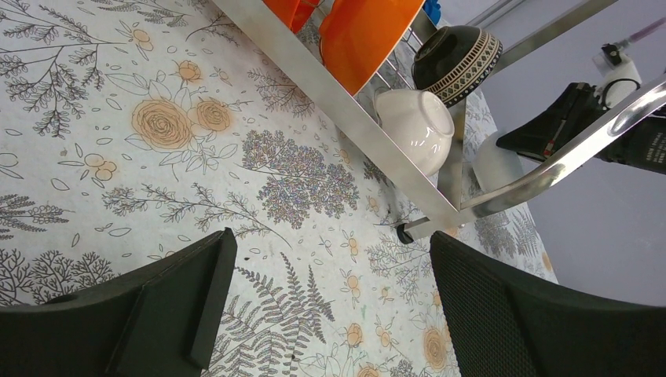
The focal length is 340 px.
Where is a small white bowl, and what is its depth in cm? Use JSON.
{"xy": [417, 121], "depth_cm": 31.6}
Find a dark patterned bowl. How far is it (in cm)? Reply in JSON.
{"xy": [459, 54], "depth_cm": 37.2}
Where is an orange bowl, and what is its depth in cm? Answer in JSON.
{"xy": [364, 27], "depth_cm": 25.7}
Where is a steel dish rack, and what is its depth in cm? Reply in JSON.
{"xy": [436, 198], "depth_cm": 31.1}
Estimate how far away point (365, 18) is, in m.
0.256
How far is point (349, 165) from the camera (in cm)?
35.7
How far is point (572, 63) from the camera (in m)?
0.716
